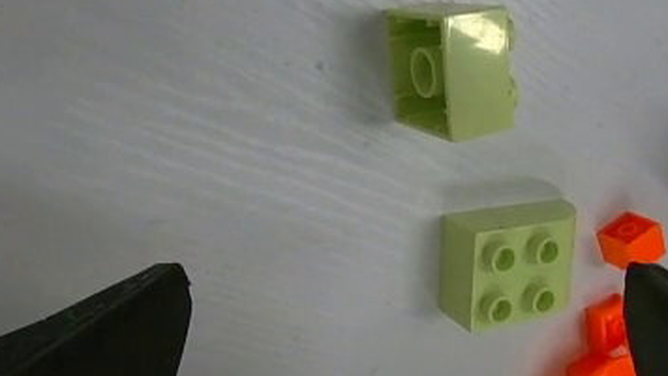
**Question:** Which horizontal direction should the small lime-green plastic brick at (505, 254) be moved so that it is in the centre of the image, not off to one side?
**Answer:** left

**Question:** To reach the small lime green brick at (451, 51), which vertical direction in the picture must the small lime-green plastic brick at (505, 254) travel?
**Answer:** up

**Question:** Is it left or right that the small lime green brick at (451, 51) needs to move in order to be horizontally centred in the image?
**Answer:** left

